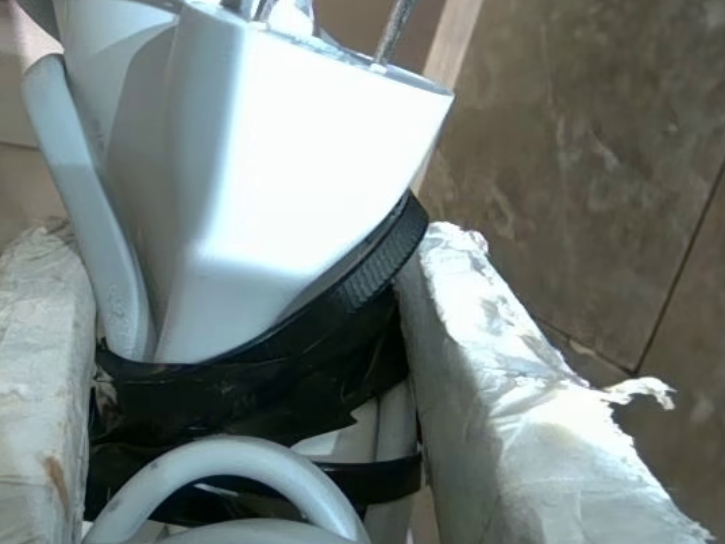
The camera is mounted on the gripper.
sensor-to-point (4, 30) distance:
38.2 centimeters.
nearer of point (679, 227) and point (559, 124):
Point (679, 227).
point-to-point distance point (470, 166)–point (559, 124):
6.9 centimeters.
measured depth of point (585, 305):
45.6 centimeters.
more distant: point (470, 166) or point (722, 465):
Point (470, 166).
